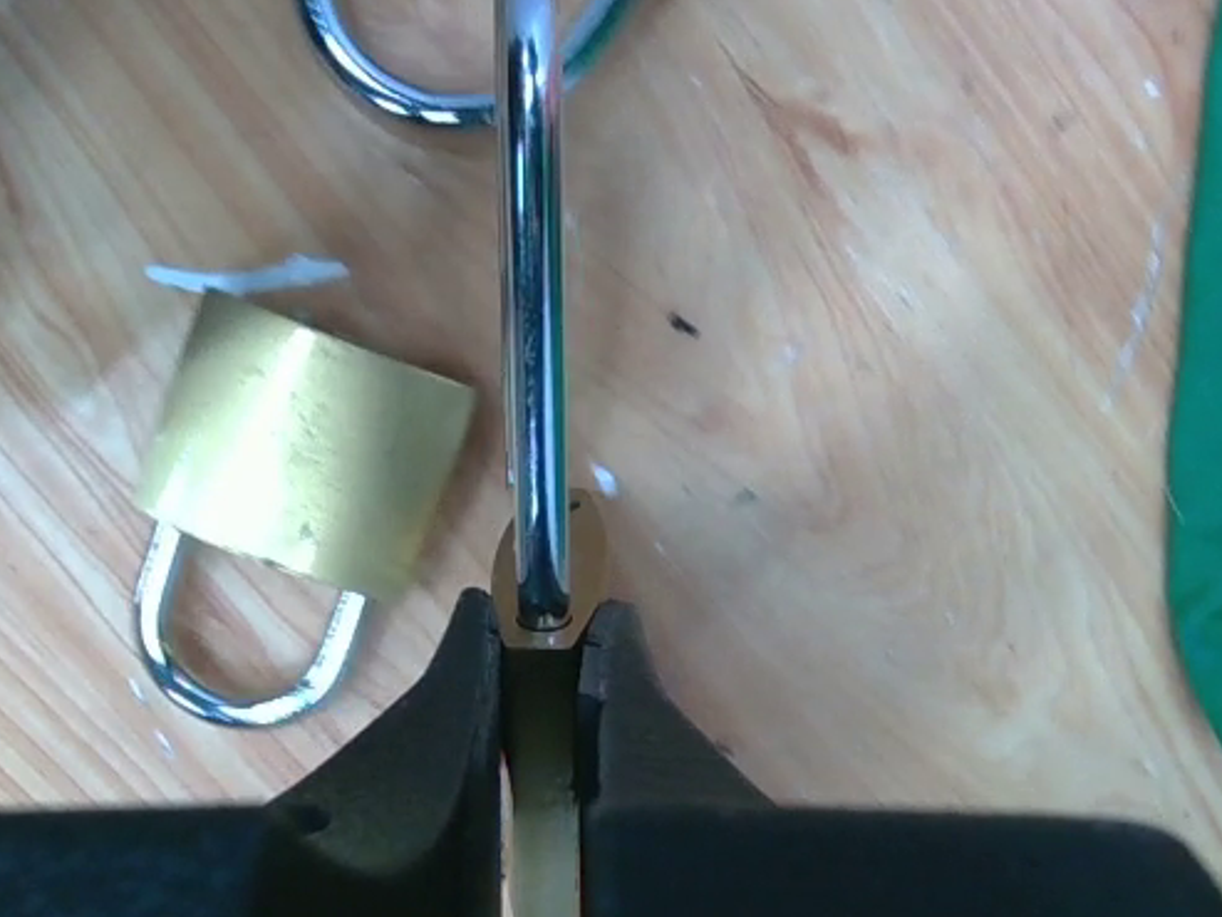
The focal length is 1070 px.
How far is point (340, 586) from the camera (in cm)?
17.4
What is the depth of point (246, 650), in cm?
19.2
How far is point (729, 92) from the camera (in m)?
0.18
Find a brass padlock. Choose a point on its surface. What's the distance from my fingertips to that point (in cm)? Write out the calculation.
Where the fingertips would meet: pixel (562, 625), depth ≈ 14.9 cm
Brass padlock: pixel (311, 434), depth ≈ 17.0 cm
Forward = object depth − fingertip depth = 17.0 − 14.9 = 2.1 cm
Right of the fingertips ≈ -4.1 cm
Down from the fingertips ≈ -2.7 cm
Total distance = √(forward² + right² + down²) = √(2.1² + (-4.1)² + (-2.7)²) = 5.3 cm
